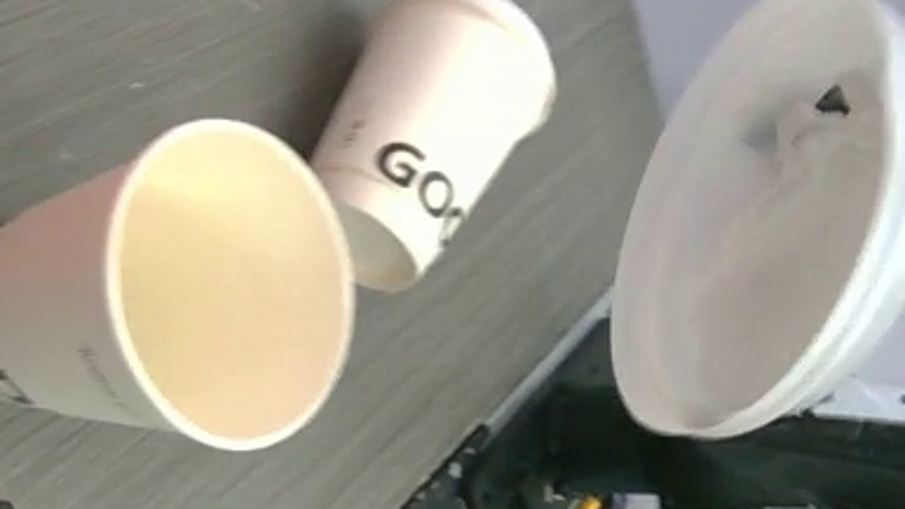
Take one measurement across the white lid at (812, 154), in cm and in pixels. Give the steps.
Actual span ≈ 8.1 cm
Edges: (692, 434), (878, 1)
Apparent span = √((878 − 692)² + (434 − 1)²) = 471 px
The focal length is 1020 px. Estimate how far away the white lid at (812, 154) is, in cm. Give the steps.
Depth = focal length × actual span ÷ apparent span = 1020 × 8.1 ÷ 471 = 17.5 cm
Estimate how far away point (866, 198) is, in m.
0.160
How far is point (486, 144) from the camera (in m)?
0.430
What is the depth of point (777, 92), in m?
0.184
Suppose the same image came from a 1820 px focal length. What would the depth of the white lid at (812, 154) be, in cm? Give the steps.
Depth = focal length × actual span ÷ apparent span = 1820 × 8.1 ÷ 471 = 31.3 cm
